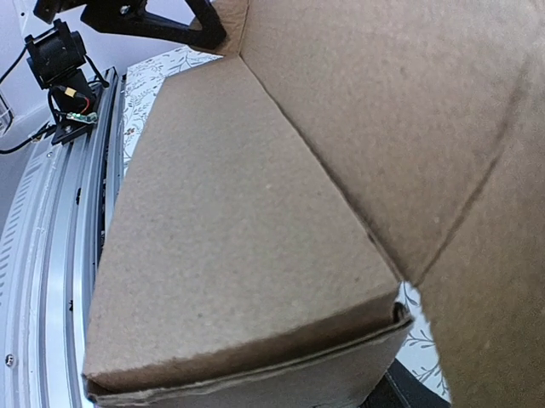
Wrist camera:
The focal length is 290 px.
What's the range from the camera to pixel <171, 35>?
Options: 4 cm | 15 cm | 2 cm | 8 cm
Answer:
15 cm
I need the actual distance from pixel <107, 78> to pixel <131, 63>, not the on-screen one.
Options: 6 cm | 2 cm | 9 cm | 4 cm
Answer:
9 cm
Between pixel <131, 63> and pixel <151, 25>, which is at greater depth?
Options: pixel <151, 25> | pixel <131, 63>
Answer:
pixel <131, 63>
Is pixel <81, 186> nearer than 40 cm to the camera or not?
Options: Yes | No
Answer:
Yes
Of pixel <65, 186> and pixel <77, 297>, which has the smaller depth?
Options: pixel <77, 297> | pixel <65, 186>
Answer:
pixel <77, 297>
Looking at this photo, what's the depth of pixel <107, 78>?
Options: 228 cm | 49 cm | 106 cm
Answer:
49 cm
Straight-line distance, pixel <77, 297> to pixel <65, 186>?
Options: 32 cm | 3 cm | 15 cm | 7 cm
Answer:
15 cm
